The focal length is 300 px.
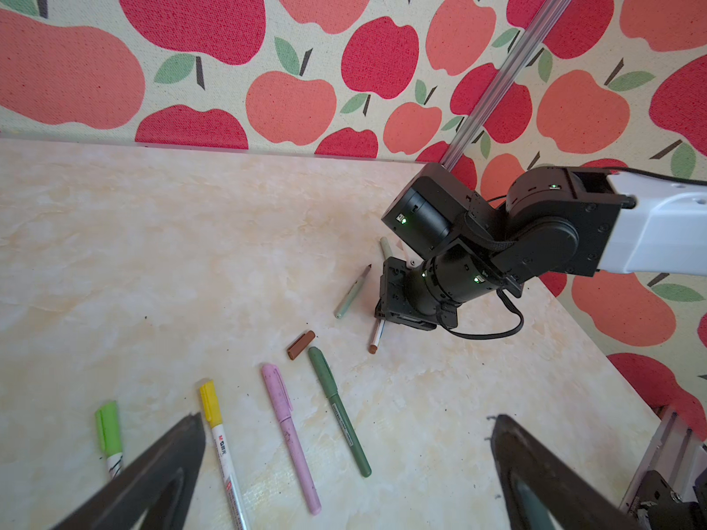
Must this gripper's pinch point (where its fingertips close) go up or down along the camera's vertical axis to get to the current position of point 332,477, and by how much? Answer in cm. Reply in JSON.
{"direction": "down", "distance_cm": 15.0}

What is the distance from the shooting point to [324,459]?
0.307 meters

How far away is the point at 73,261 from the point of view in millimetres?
318

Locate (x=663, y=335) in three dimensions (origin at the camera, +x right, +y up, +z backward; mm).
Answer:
(615, -131, -606)

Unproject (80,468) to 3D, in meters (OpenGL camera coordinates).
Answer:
(-0.216, -0.150, -0.233)

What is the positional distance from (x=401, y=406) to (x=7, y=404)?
14.63 inches

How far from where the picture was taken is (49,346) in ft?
0.879

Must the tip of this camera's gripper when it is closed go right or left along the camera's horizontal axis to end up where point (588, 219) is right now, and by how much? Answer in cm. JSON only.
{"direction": "right", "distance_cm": 16.7}

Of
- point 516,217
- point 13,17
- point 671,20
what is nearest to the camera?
point 516,217

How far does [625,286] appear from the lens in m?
0.643

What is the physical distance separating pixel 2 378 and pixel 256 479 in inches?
8.96

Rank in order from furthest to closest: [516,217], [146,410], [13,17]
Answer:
[13,17] → [146,410] → [516,217]

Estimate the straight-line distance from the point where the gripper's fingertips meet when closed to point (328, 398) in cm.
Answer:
26.4

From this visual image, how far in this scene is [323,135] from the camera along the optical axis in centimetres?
65.6

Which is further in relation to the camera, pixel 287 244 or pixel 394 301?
pixel 287 244

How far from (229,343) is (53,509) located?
6.56 inches

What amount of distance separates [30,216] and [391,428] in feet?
1.551

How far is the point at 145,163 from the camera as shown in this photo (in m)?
0.437

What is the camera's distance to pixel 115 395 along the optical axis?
0.877 ft

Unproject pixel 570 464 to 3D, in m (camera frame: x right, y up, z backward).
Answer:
(0.305, -0.262, -0.430)

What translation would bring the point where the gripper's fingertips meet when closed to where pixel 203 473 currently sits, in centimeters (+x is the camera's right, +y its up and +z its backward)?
(-12.9, -12.2, -16.7)

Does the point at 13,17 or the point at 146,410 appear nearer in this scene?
the point at 146,410

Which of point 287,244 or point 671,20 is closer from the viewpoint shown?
point 287,244

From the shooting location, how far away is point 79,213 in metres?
0.352

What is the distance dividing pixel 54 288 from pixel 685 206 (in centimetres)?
53.3

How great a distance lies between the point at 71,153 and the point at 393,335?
0.506m

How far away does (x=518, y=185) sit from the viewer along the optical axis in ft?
0.839
